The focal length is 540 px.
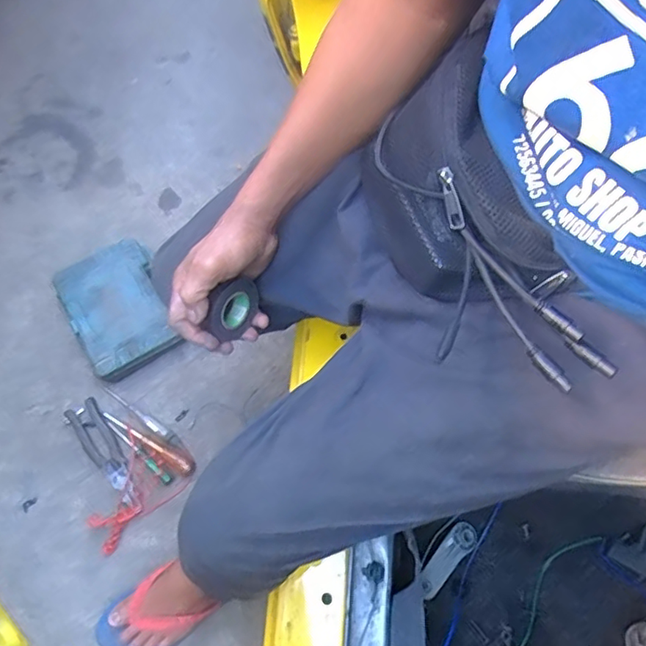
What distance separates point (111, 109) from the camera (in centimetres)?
121.3

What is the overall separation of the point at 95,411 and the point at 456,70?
81.7 cm

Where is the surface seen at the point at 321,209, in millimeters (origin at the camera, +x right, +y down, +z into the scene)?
(-1, -107, 510)

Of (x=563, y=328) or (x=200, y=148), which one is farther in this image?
(x=200, y=148)

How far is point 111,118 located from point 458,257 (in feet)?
3.502

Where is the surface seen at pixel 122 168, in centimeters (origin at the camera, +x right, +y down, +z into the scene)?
(-42.8, -33.1, 116.0)

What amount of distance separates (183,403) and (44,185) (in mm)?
576

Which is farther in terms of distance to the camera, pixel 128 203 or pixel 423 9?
pixel 128 203

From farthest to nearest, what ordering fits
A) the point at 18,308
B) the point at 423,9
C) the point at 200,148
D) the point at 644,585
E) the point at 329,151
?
the point at 200,148, the point at 18,308, the point at 644,585, the point at 329,151, the point at 423,9

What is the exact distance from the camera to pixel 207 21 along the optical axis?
4.370 ft

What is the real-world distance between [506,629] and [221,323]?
0.479m

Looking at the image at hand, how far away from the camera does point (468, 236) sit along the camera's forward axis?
15.29 inches

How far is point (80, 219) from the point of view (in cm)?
110.4

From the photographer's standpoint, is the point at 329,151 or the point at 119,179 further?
the point at 119,179

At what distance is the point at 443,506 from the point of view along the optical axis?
403 mm

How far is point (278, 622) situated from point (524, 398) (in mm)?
370

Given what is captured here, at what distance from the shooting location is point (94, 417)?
3.113ft

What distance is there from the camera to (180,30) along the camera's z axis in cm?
131.9

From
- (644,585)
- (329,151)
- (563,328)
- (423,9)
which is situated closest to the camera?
(563,328)

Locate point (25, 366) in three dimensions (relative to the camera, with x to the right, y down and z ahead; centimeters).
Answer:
(-54.6, 8.0, 99.5)

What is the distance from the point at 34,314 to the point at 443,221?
91.5cm

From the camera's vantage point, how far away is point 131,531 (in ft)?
2.859

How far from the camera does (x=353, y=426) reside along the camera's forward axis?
410 millimetres
